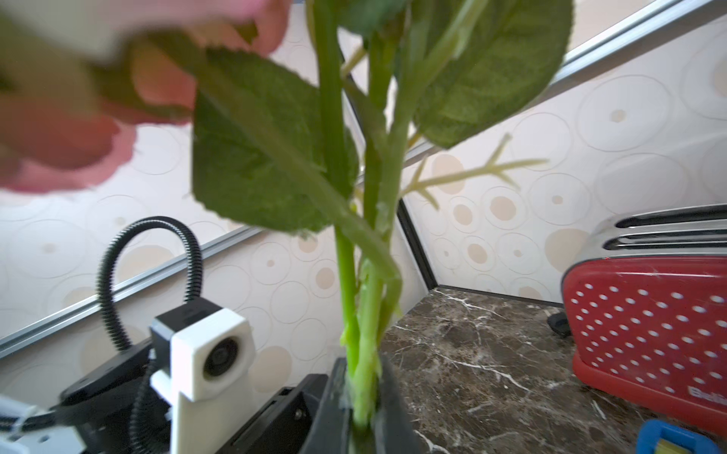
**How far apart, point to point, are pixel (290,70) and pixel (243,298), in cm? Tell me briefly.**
Between pixel (290,70) and pixel (243,298), the distance is 66.4 cm.

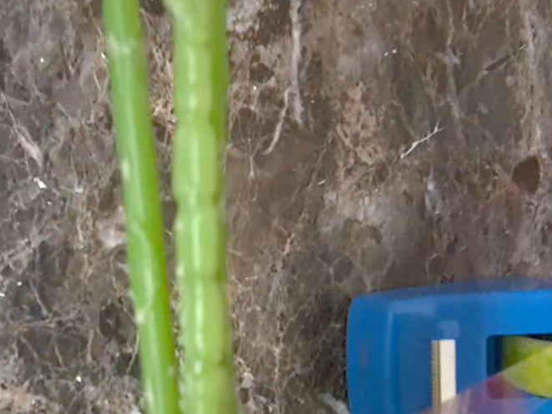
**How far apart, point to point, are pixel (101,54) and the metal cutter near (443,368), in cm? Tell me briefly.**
Between pixel (101,54) and the metal cutter near (443,368), the distance is 15.3 cm.

